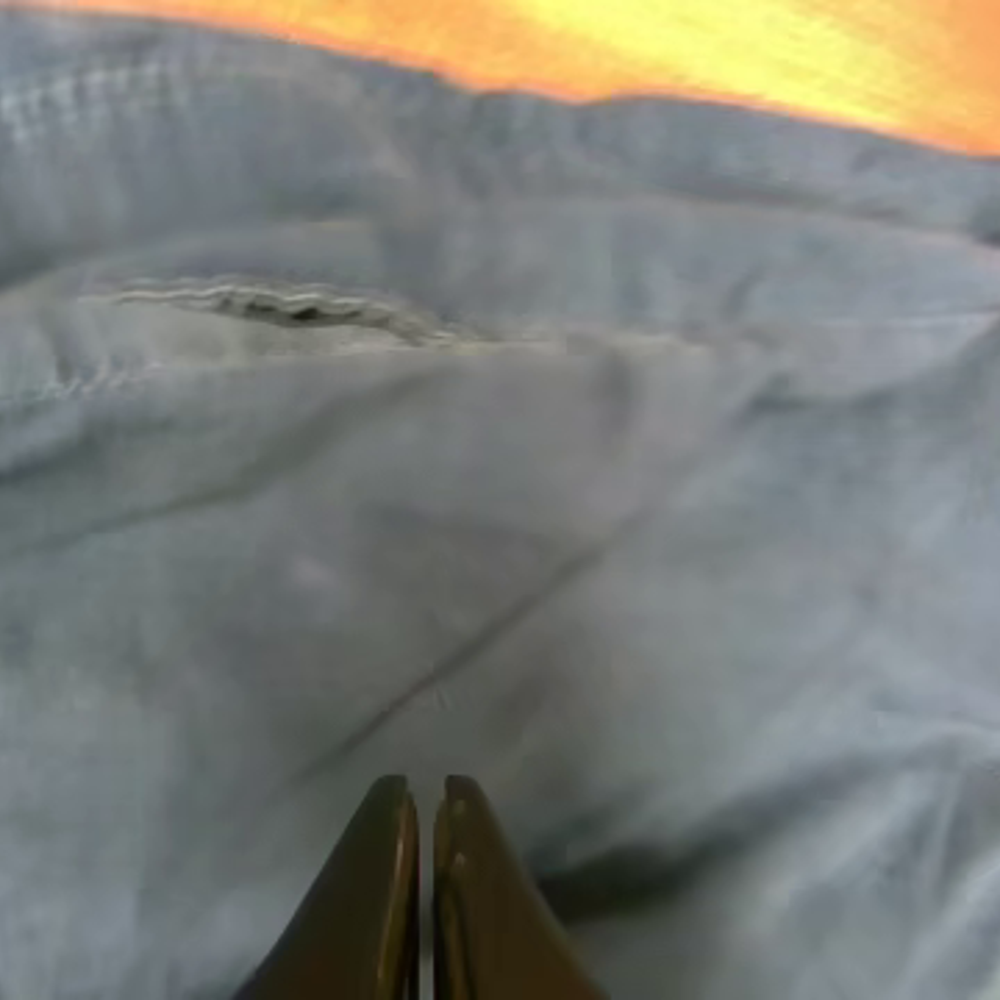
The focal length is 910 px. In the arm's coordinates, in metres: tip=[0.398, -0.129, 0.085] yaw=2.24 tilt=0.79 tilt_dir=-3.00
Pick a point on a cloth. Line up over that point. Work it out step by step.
Cloth: pixel (231, 420)
Spot straight below the gripper: (211, 758)
Error right in the image ≈ -0.001 m
Error up in the image ≈ 0.068 m
Image right, in the arm's axes = (cos(yaw), sin(yaw)) = (cos(2.24), sin(2.24)) = (-0.620, 0.784)
Image up, in the arm's axes = (-sin(yaw), cos(yaw)) = (-0.784, -0.620)
Move = error right × image right + error up × image up = -0.001 × (-0.620, 0.784) + 0.068 × (-0.784, -0.620) = (-0.053, -0.043) m
New position = tip + move = (0.398, -0.129) + (-0.053, -0.043) = (0.345, -0.172) m
Distance to move = √((-0.053)² + (-0.043)²) = 0.068 m
Lined up before the move (within 0.02 m)? 0.068 ≥ 0.02, so no
